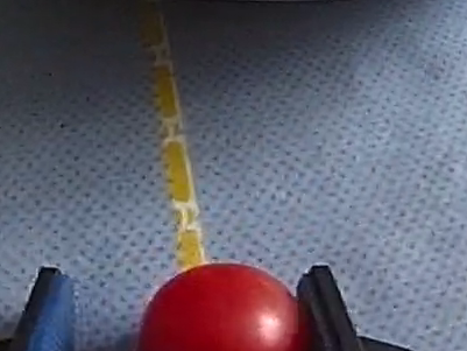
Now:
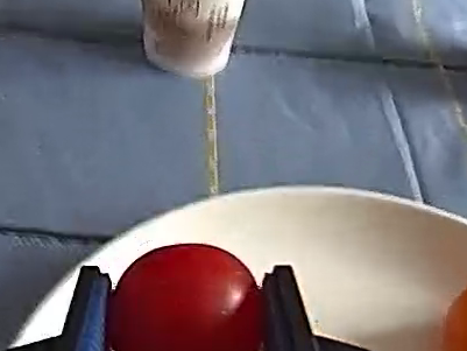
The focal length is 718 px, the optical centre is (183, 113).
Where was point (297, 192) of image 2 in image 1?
out of view
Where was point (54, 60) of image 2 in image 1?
out of view
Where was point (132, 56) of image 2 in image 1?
out of view
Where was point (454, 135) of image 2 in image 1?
out of view
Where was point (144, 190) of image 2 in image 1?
out of view
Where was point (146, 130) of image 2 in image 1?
out of view
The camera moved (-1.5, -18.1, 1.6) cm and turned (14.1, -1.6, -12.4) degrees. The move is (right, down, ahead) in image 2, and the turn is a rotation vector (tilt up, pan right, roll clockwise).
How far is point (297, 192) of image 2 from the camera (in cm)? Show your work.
In image 1: out of view, so can't triangulate
Depth ≈ 30.6 cm
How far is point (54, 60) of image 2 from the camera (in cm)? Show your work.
In image 1: out of view, so can't triangulate
Depth ≈ 42.7 cm
